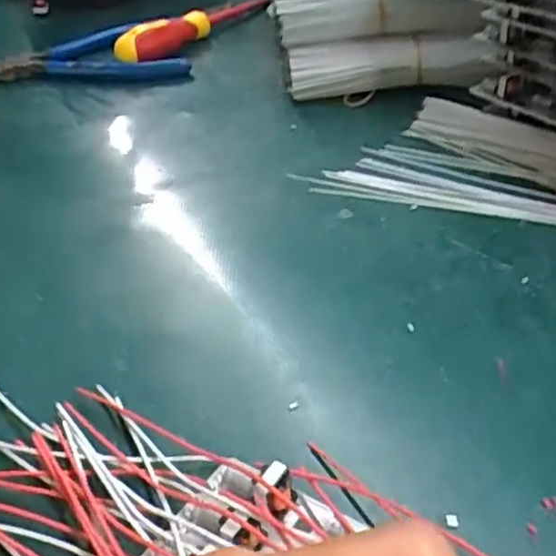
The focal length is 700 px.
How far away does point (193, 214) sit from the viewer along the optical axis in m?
0.344

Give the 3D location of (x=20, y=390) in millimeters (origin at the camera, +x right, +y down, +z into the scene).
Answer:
(-91, 40, 248)

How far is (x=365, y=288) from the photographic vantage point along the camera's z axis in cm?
28.5

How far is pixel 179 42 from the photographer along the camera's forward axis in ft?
1.601

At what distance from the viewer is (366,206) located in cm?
32.8

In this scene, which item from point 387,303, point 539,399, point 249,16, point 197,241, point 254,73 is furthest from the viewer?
point 249,16

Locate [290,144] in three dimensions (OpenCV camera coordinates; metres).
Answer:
(0.007, -0.073, 0.381)

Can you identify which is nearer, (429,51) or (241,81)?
(429,51)

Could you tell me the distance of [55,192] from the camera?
14.47 inches

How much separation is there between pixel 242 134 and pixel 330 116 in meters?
0.053

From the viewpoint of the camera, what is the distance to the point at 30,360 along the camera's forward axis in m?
0.261

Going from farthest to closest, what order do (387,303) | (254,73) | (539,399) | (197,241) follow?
(254,73)
(197,241)
(387,303)
(539,399)

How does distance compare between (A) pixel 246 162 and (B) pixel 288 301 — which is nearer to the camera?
(B) pixel 288 301

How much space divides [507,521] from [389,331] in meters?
0.085

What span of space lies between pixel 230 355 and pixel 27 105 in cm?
27.9

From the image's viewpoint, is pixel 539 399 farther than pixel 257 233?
No

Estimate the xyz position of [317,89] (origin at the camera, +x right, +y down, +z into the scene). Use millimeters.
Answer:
(23, -112, 412)

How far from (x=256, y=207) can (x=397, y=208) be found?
0.230ft

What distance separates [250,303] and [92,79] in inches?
9.89

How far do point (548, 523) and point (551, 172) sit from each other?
18.5 cm

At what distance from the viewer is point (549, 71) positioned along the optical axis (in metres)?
0.355

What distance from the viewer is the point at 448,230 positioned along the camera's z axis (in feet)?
1.010

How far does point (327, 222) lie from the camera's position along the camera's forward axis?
1.061ft
